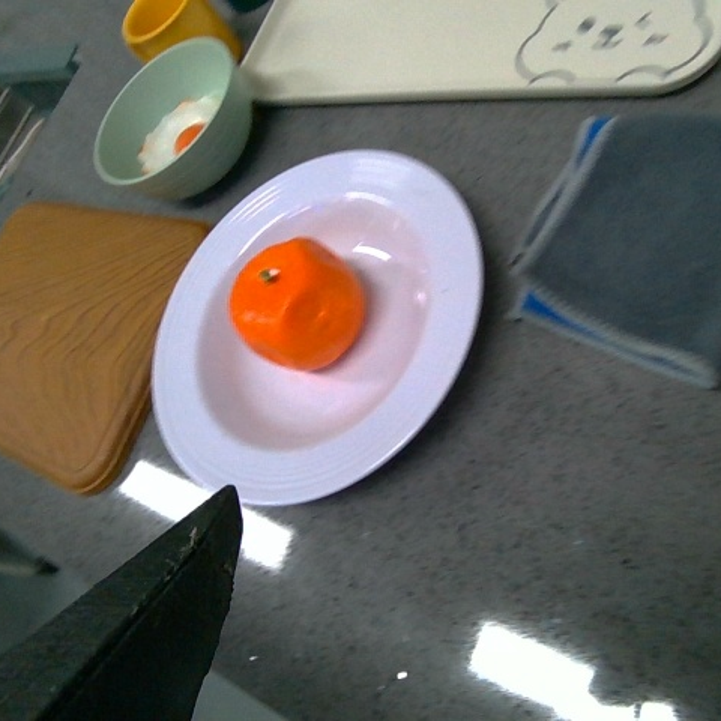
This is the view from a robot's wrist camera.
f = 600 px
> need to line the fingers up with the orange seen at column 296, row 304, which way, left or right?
left
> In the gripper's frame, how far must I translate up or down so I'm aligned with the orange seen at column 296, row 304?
down 2.4in
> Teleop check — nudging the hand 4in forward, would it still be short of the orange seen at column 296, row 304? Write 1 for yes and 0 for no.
1
